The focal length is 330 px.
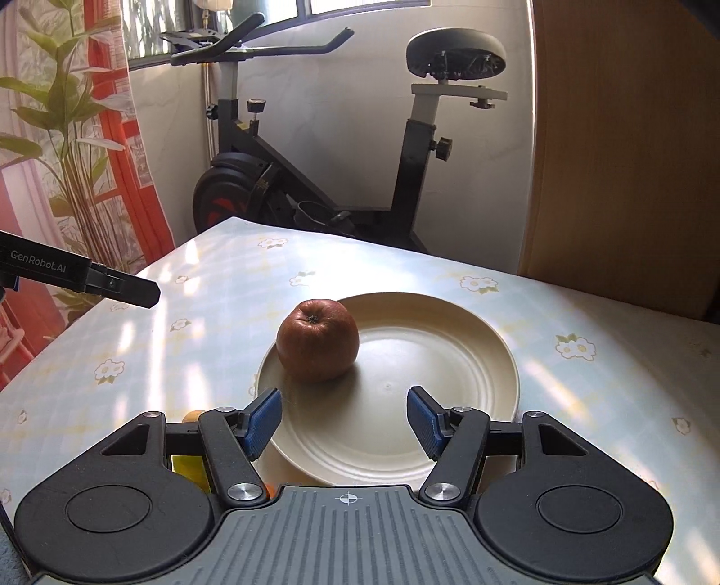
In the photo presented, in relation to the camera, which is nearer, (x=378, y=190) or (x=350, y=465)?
(x=350, y=465)

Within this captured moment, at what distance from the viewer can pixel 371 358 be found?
0.931 feet

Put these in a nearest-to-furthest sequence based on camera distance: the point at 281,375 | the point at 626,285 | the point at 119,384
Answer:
1. the point at 281,375
2. the point at 119,384
3. the point at 626,285

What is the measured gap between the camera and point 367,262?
0.428m

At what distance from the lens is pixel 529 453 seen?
0.066 m

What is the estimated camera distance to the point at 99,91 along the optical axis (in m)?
0.501

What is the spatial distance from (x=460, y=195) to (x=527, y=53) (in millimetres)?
502

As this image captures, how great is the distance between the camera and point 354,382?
10.45 inches

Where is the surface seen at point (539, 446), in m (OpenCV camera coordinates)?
(0.048, 0.032, 0.068)

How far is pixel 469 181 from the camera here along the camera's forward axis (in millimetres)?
908

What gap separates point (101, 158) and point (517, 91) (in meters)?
1.080

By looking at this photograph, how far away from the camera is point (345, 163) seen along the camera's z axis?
3.503 ft

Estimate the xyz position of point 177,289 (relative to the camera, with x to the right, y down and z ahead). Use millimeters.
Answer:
(-235, -35, 427)

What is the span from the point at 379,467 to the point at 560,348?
0.671 ft

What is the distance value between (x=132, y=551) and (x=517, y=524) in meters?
0.064

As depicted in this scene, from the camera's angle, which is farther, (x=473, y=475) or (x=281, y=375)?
(x=281, y=375)

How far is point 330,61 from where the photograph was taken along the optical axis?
86.0 cm

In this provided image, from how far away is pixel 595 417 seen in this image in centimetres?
20.4

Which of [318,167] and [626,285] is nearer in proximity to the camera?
[626,285]

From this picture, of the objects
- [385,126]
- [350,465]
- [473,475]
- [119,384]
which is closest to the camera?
[473,475]

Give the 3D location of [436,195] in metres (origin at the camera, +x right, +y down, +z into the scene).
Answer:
(0.286, -0.373, 0.989)

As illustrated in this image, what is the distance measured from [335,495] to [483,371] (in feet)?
0.725

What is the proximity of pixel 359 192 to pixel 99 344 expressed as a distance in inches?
37.85
